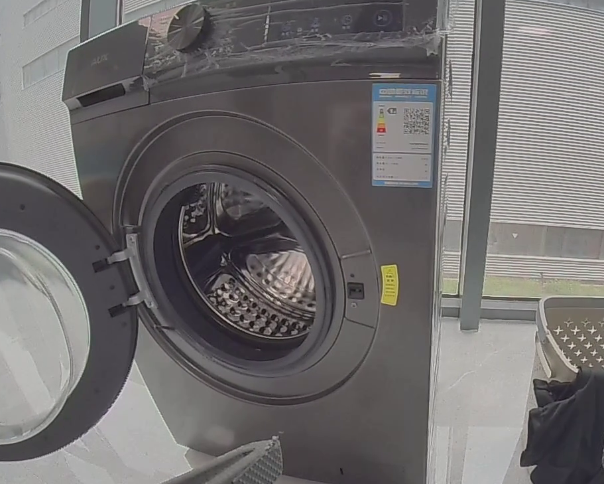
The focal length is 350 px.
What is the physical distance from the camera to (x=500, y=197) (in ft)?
3.303

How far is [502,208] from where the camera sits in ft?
3.328

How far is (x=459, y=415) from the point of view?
71.5cm

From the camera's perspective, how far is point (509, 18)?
2.696ft

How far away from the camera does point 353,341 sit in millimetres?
464

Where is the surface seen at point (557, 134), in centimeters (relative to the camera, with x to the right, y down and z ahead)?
(77.6, -37.2, 86.8)

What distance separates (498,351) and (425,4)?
3.197ft

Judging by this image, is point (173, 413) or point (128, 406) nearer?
point (173, 413)

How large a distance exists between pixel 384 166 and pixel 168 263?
1.344ft

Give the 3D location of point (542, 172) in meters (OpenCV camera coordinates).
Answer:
(0.757, -0.247, 0.923)

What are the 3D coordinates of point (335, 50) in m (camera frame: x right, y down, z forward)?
(0.024, -0.197, 0.340)

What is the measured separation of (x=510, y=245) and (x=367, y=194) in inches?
36.21

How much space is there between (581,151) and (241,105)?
3.453ft

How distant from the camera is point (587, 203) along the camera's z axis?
0.885 meters

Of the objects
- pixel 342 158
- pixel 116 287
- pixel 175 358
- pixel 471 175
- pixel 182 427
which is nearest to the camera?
pixel 342 158

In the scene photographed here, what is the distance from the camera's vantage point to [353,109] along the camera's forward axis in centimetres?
35.8

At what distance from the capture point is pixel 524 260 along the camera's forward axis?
40.78 inches

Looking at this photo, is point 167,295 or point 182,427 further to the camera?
point 182,427

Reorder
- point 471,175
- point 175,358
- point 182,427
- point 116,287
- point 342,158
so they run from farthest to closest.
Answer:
point 471,175
point 182,427
point 175,358
point 116,287
point 342,158

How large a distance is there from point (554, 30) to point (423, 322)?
103.7 centimetres

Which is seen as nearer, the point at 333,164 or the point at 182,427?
the point at 333,164

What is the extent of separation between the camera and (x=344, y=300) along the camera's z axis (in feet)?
1.473

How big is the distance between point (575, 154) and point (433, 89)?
36.23 inches
